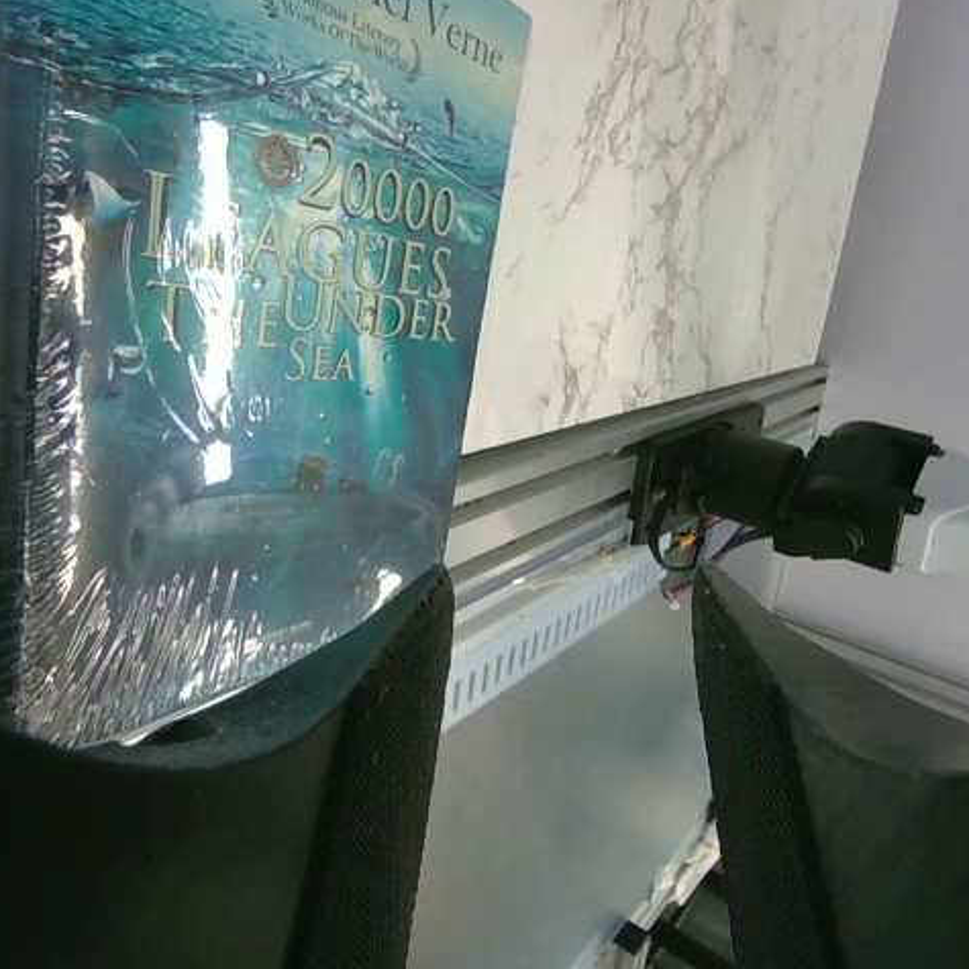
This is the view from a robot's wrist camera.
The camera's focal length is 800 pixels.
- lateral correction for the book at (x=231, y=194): Left by 80 millimetres
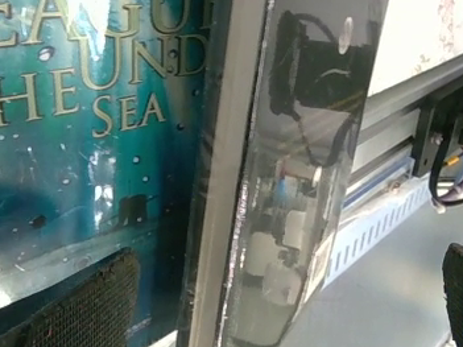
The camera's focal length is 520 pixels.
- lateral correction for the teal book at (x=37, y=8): Left by 57 millimetres
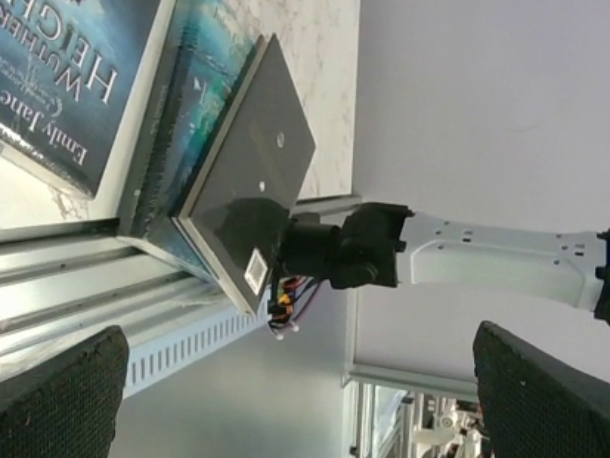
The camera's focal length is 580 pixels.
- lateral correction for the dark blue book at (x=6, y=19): Left by 151 millimetres
